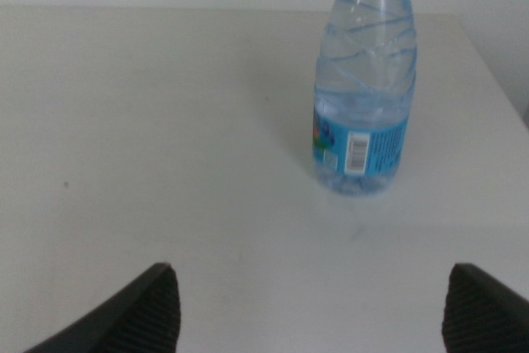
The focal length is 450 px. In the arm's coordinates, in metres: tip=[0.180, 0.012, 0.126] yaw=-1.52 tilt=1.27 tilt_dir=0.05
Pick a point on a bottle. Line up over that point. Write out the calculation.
Bottle: at (364, 104)
Spot straight below the gripper: below the picture
Error right in the picture ≈ 0.036 m
Error up in the picture ≈ 0.163 m
Picture right, in the arm's axes = (cos(yaw), sin(yaw)) = (cos(-1.52), sin(-1.52)) = (0.051, -0.999)
Picture up, in the arm's axes = (-sin(yaw), cos(yaw)) = (0.999, 0.051)
Move = error right × picture right + error up × picture up = 0.036 × (0.051, -0.999) + 0.163 × (0.999, 0.051) = (0.165, -0.028) m
Goal = tip + move = (0.180, 0.012) + (0.165, -0.028) = (0.345, -0.016) m
Distance to move = √(0.165² + (-0.028)²) = 0.167 m
Lined up before the move (within 0.02 m)? 0.167 ≥ 0.02, so no
